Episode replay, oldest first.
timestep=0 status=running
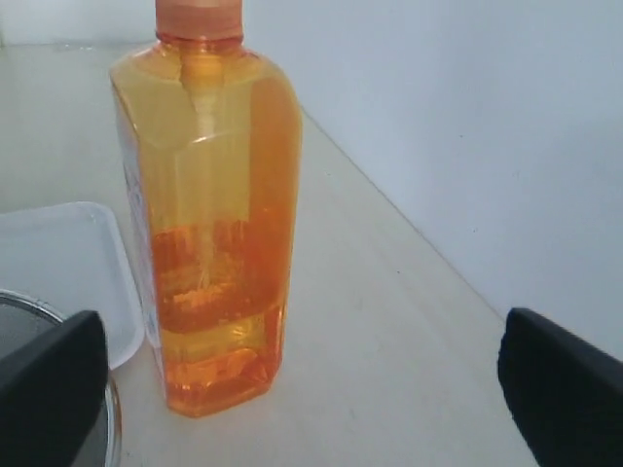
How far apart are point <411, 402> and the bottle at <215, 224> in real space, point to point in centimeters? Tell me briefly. 18.6 cm or so.
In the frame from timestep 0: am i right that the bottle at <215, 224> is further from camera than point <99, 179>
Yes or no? No.
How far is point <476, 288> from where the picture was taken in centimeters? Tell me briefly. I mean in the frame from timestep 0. Approximately 40.7 cm.
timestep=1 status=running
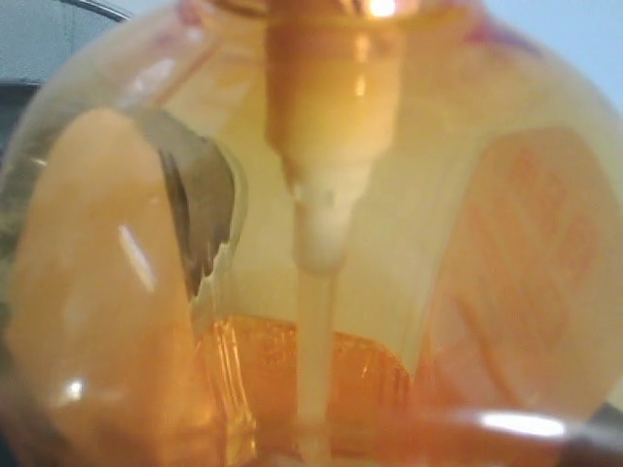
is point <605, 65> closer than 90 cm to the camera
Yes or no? Yes.
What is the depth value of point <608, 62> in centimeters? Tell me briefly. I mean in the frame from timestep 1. Depth: 38.0 cm.
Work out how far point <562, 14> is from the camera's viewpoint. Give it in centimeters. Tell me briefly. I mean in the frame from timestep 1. Looks like 38.9 cm.
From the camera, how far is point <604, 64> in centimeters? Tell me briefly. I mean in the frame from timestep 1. 38.3 cm from the camera.
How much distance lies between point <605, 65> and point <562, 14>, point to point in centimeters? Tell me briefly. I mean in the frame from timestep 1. About 5.4 cm apart.
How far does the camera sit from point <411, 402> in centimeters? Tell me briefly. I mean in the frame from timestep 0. That's 31.2 cm.
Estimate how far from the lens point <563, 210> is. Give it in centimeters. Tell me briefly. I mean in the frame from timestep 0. 32.1 cm or so.
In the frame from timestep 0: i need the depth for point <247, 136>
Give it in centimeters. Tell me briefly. Depth: 20.4 cm.
